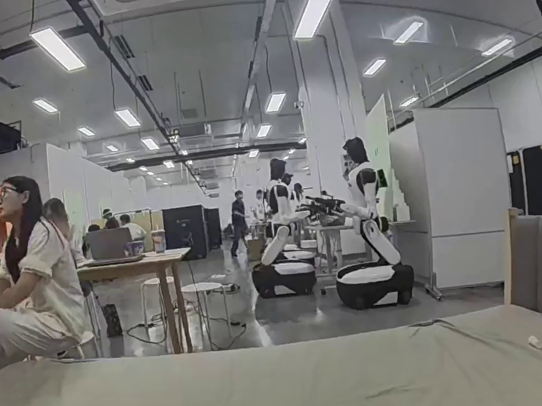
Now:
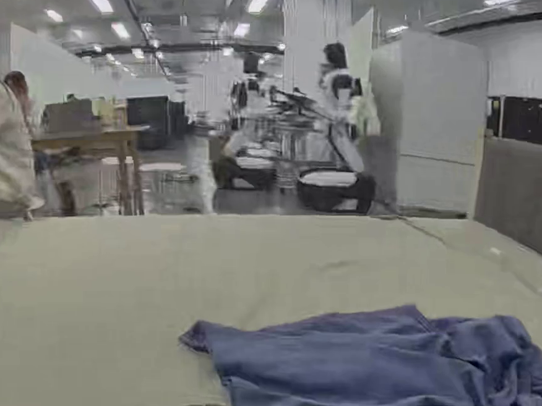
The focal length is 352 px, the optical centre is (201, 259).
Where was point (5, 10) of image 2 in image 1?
[39, 129]
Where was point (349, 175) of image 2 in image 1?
[386, 268]
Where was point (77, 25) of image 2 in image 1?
[108, 139]
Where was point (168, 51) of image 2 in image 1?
[197, 158]
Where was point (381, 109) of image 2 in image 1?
[407, 194]
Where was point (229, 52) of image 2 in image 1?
[254, 153]
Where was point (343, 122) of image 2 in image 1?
[373, 216]
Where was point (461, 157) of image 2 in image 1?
[491, 226]
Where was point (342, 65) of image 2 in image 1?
[363, 159]
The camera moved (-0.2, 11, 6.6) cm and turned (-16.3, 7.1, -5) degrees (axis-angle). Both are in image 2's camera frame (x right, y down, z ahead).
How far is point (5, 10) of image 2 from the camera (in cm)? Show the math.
In image 1: (39, 129)
Lens distortion: too large to triangulate
Depth by eye: about 524.7 cm
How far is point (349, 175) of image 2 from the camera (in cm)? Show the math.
In image 1: (386, 268)
Lens distortion: too large to triangulate
Depth by eye: about 291.9 cm
